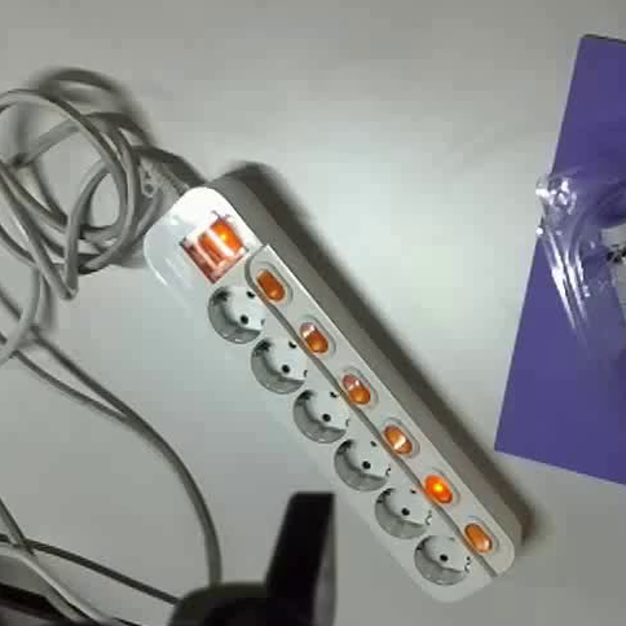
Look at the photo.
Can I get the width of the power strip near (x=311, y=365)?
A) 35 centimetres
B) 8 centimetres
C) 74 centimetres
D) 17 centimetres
B)
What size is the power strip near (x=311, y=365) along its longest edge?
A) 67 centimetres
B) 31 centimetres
B)
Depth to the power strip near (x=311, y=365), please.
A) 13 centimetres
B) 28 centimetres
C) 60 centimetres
C)
